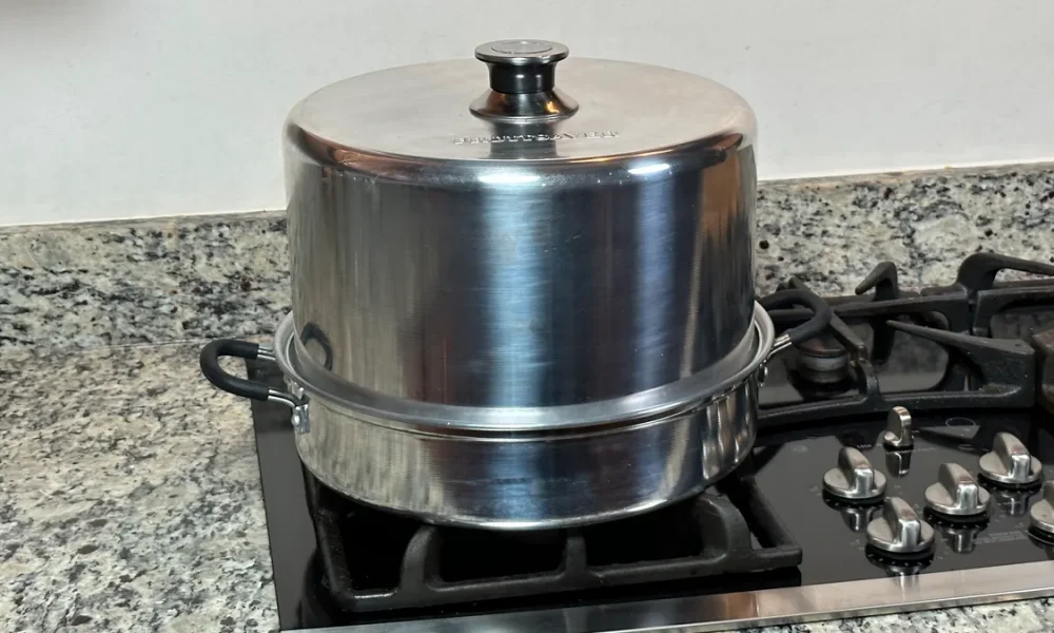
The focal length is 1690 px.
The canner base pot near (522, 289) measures 0.40 m across.
